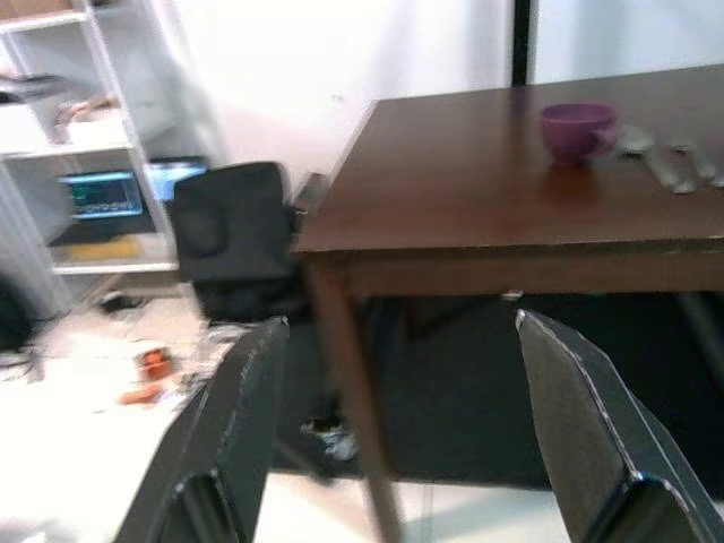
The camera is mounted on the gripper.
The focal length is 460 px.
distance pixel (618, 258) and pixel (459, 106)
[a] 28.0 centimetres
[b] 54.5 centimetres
b
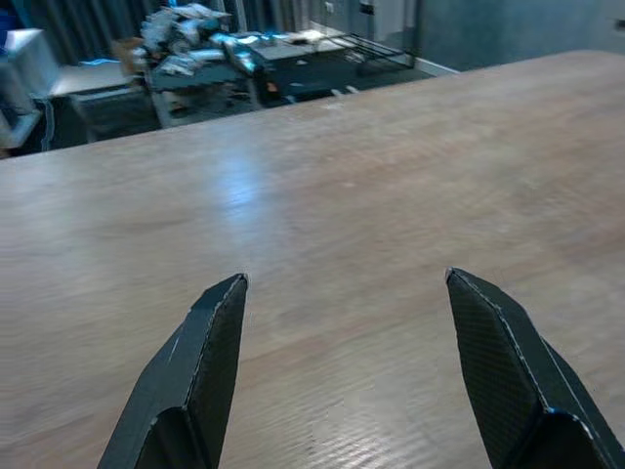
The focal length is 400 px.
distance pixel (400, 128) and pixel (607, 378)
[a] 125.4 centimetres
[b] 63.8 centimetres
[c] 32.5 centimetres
c
